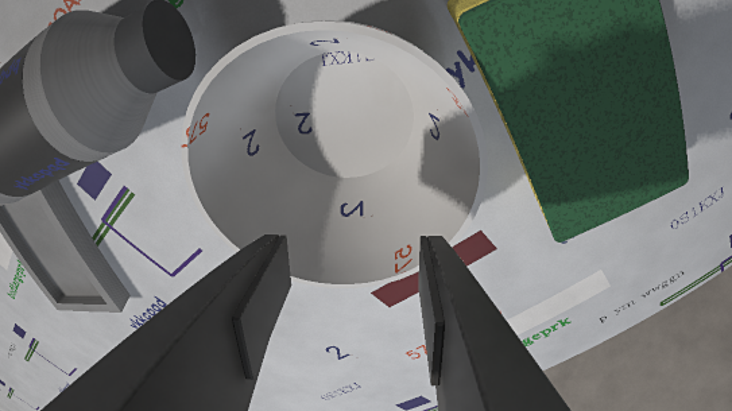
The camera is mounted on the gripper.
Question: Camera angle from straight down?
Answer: Around 37 deg.

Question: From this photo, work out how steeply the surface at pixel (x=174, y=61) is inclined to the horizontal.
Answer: Around 90 deg.

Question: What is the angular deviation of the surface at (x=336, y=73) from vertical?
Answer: Around 90 deg.

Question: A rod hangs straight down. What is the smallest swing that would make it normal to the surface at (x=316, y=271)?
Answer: Around 80 deg.

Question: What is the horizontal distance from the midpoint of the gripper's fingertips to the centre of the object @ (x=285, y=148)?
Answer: Around 16 millimeters.

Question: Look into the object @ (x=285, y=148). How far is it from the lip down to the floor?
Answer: Around 46 millimeters.

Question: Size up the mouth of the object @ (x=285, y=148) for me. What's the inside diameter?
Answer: Around 94 millimeters.

